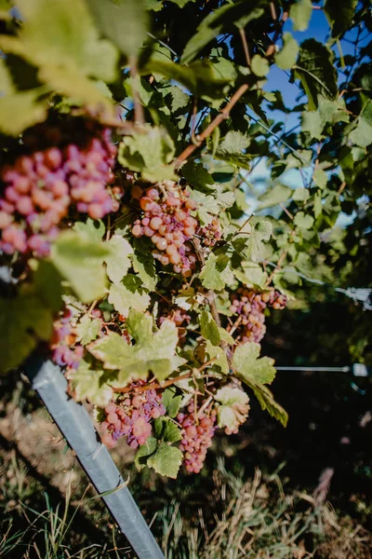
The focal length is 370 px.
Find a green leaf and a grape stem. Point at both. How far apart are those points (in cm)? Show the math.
Green leaf: pixel (140, 351), depth ~ 47.7 cm
Grape stem: pixel (162, 384), depth ~ 49.0 cm
Offset in the image plane ~ 5.3 cm
Depth offset = 49.0 - 47.7 = 1.3 cm
Total distance = sqrt(offset in the image plane**2 + depth offset**2) = sqrt(5.3**2 + 1.3**2) = 5.5 cm
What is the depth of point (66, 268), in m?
0.323
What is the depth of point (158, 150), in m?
0.388
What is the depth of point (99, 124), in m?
0.370
